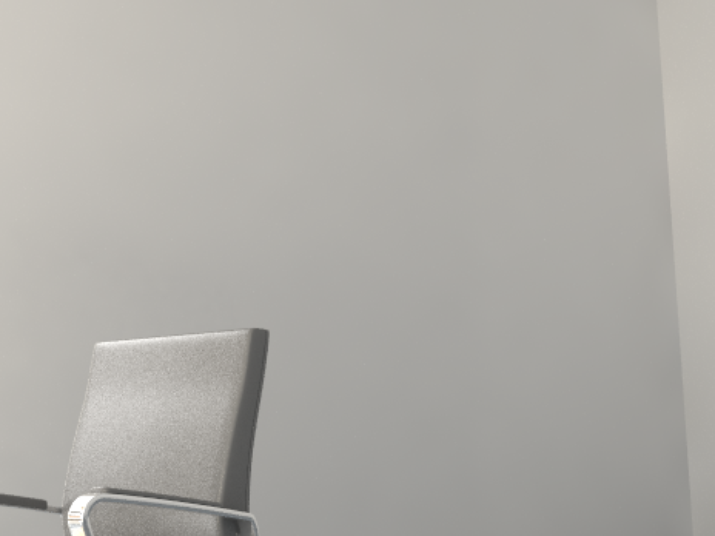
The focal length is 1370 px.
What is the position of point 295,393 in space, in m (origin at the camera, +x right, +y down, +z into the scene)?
(-0.21, 0.43, 4.66)

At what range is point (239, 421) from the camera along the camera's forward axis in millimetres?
2624

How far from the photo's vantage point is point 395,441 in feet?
16.0

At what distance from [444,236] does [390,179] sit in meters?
0.31

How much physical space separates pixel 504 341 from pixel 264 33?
1.47 m

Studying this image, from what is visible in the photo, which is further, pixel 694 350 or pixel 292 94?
pixel 694 350

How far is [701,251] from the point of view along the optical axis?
5.68 meters

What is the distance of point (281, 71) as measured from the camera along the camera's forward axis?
4.75 m

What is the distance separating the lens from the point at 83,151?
14.2 feet

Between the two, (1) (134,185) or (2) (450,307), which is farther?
(2) (450,307)

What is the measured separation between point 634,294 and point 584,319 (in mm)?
309

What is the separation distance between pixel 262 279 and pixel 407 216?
662mm

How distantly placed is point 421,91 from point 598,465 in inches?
65.6

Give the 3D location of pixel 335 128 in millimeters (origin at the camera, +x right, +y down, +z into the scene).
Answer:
(-74, -486, 4858)

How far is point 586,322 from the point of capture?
5477 millimetres

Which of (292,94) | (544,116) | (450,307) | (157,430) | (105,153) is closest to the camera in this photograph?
(157,430)

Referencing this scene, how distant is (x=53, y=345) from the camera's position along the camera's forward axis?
4.20m

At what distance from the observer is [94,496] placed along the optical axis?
2.30 meters

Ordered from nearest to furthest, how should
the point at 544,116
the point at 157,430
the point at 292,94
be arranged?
the point at 157,430
the point at 292,94
the point at 544,116

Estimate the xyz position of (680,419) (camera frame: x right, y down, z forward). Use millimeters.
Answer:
(1385, 649, 5749)

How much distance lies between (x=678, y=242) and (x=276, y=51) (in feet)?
6.70

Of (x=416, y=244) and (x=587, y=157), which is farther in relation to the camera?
(x=587, y=157)

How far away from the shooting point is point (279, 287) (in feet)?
15.3
